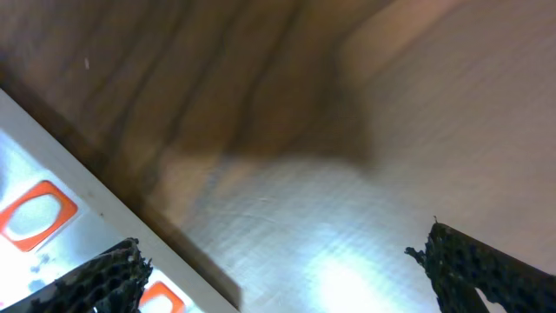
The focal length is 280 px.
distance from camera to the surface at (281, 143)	0.118 m.
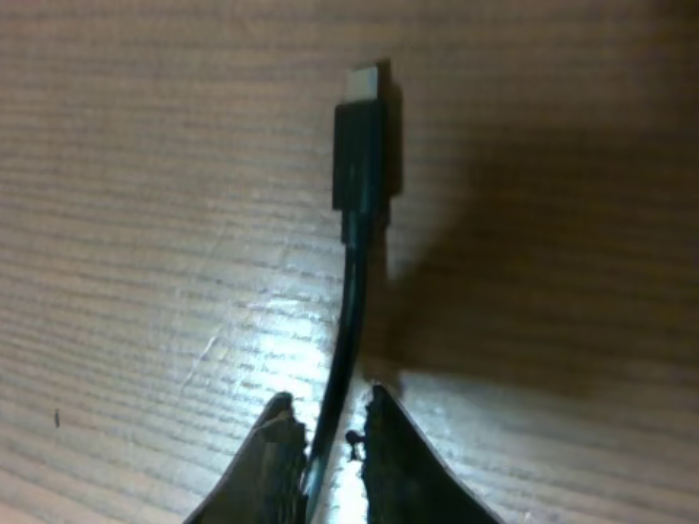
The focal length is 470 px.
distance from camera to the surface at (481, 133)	0.096 m.
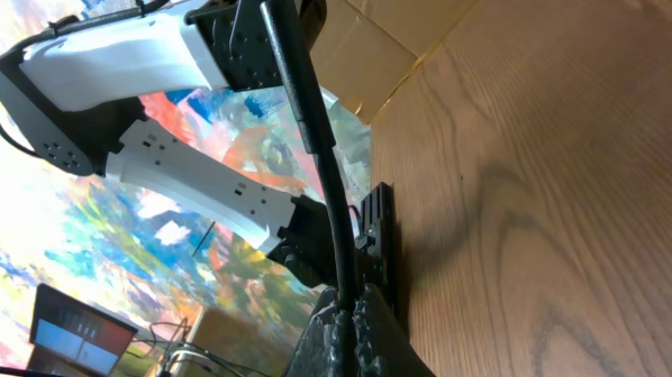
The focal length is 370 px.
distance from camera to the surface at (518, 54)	0.516 m.
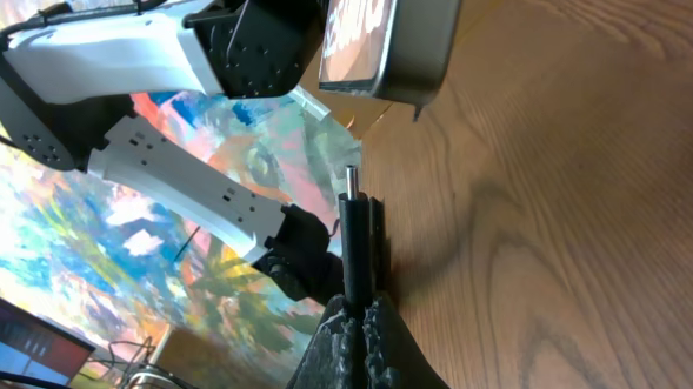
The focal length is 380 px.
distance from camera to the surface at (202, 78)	0.251 m.
